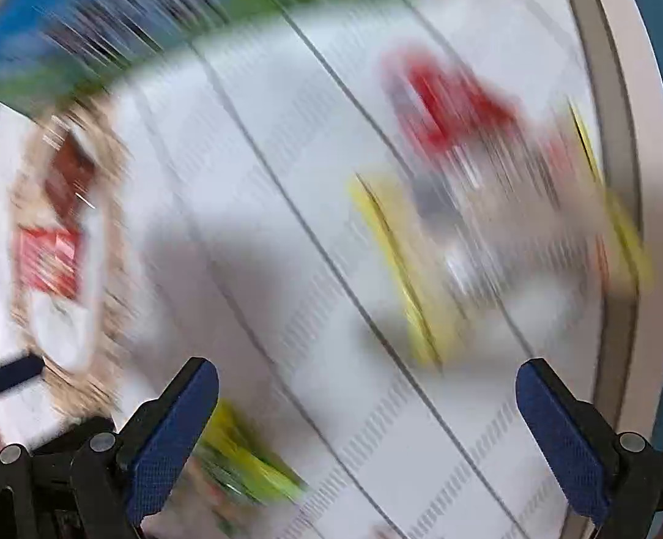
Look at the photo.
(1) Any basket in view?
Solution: yes
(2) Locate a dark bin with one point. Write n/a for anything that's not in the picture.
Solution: n/a
